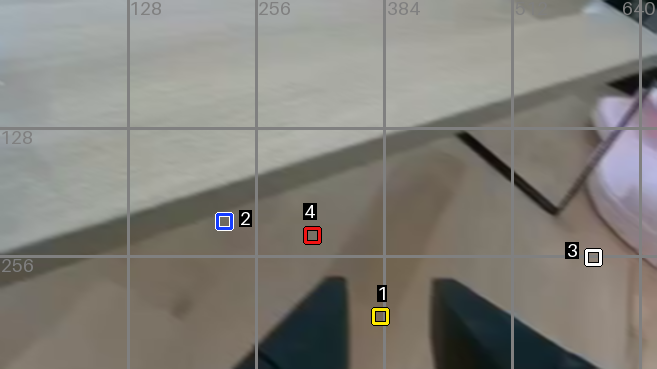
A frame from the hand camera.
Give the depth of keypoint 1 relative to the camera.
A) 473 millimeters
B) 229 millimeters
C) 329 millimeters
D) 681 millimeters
C)
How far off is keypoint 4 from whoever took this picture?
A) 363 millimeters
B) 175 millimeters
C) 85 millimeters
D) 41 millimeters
A)
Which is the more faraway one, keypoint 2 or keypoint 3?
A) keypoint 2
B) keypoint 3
B)
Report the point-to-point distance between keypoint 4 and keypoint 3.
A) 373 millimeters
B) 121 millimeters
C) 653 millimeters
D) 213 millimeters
D)
